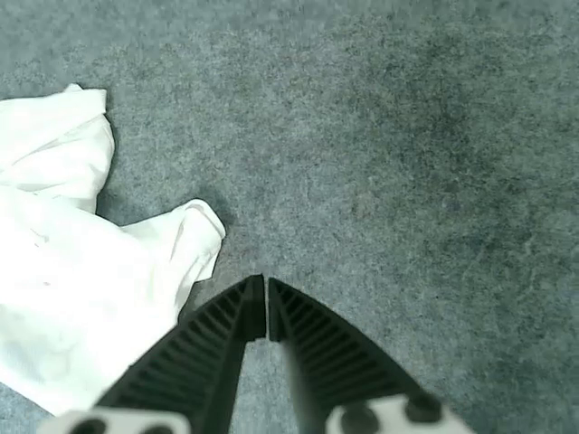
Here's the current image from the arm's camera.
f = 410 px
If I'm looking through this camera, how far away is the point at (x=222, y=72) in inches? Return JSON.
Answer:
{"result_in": 11.4}
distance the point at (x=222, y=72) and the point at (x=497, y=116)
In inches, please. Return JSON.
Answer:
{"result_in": 7.3}
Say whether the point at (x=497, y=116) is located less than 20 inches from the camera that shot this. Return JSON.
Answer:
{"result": true}
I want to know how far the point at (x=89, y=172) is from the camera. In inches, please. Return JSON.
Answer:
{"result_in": 11.3}
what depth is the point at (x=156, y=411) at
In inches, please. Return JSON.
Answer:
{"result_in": 3.1}
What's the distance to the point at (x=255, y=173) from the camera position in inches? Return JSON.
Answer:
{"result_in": 11.2}
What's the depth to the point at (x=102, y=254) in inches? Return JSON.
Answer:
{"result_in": 10.8}
